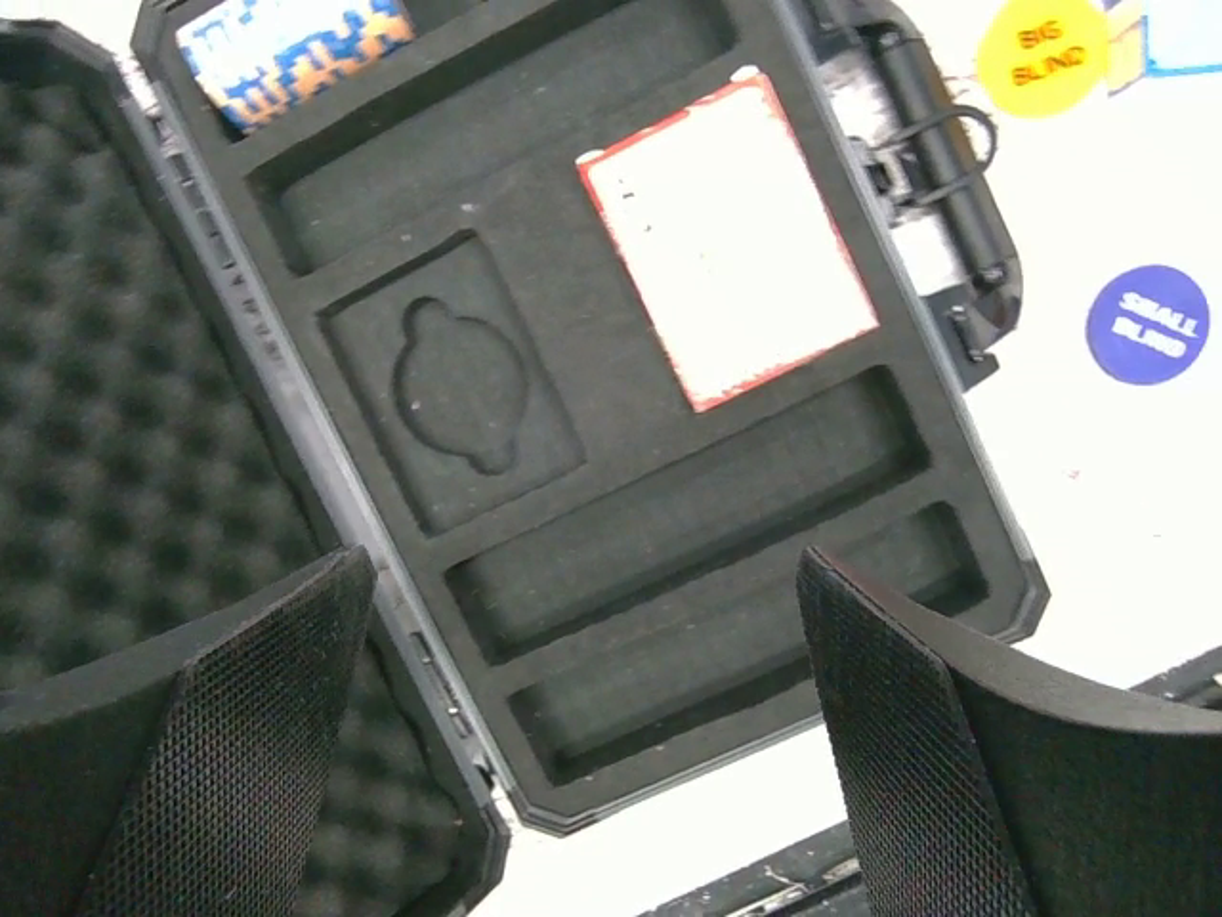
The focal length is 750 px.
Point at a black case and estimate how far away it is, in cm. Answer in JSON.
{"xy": [673, 635], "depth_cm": 28.7}
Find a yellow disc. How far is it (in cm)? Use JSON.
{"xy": [1041, 56], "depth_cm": 28.9}
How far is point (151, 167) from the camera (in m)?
0.259
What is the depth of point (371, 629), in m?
0.274
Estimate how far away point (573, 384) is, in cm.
25.9
